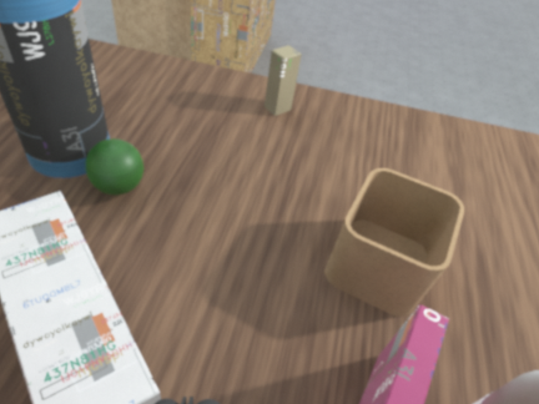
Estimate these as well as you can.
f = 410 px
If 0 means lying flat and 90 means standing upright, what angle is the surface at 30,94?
about 90 deg

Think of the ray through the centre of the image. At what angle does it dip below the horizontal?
about 46 deg

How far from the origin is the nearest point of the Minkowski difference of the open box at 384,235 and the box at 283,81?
about 135 millimeters

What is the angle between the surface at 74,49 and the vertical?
about 0 deg

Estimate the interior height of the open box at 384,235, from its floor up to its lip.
about 48 millimeters

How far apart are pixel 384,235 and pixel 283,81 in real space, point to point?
about 160 millimeters

